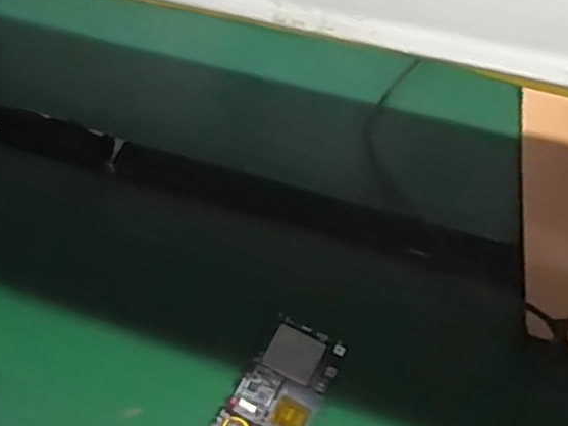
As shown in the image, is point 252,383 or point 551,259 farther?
point 551,259

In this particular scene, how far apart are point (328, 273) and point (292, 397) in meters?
0.197

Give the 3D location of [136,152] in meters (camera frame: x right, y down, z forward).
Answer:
(-0.156, -0.064, 0.649)

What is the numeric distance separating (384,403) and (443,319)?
4.09 inches

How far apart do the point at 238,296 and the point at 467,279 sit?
229mm

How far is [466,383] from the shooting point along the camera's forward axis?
2.172 ft

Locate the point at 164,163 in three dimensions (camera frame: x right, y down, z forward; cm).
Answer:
(-12.7, -5.2, 65.4)

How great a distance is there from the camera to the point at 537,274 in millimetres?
611

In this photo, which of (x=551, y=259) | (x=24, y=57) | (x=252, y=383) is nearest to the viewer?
(x=252, y=383)

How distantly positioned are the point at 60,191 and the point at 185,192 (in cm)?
13.1

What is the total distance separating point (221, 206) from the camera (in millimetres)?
647

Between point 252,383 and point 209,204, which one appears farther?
point 209,204

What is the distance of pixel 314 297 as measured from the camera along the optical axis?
0.681 meters

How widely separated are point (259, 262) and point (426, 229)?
0.172 meters

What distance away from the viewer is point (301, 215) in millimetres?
667

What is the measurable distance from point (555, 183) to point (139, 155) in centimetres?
42.6

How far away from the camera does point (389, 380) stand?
67.9 cm

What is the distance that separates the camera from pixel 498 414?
0.649 metres

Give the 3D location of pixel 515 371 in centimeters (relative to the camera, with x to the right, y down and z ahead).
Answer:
(21.5, 15.1, 64.9)

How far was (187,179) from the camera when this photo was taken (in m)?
0.652

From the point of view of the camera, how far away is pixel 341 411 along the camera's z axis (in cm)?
67.7

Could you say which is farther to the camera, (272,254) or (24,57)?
(24,57)

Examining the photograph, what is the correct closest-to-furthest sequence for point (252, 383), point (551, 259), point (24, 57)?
1. point (252, 383)
2. point (551, 259)
3. point (24, 57)
